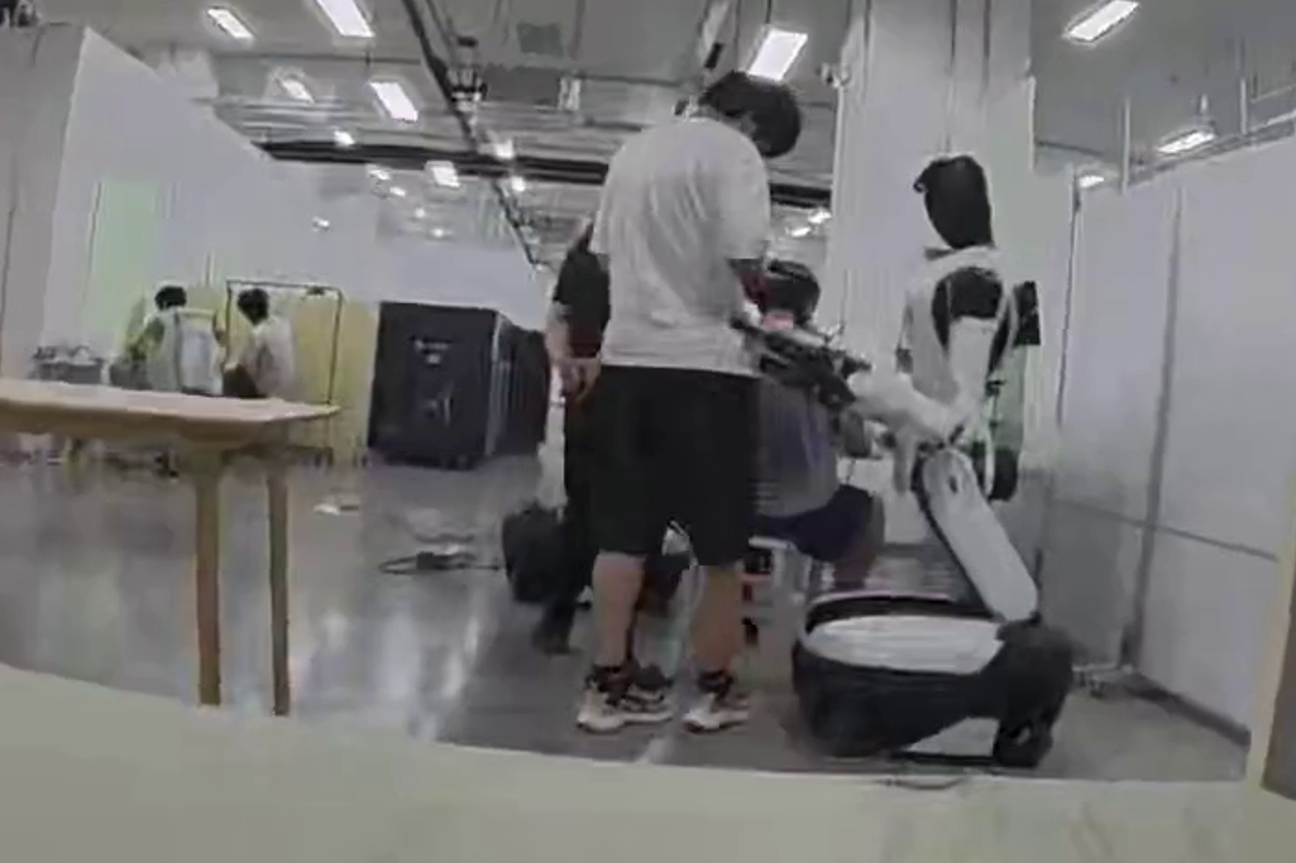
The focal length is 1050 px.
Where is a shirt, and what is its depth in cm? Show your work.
Pixel: (690, 196)
Endpoints: (671, 366), (690, 113)
Size in the image = √((690 - 671)² + (366 - 113)²) = 254 px
Real size ≈ 63.9 cm
Depth = focal length · real size / size in the image = 1050 · 63.9 / 254 = 264.2 cm
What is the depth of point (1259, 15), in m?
7.232
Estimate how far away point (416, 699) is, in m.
2.681
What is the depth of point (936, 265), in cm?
258.4
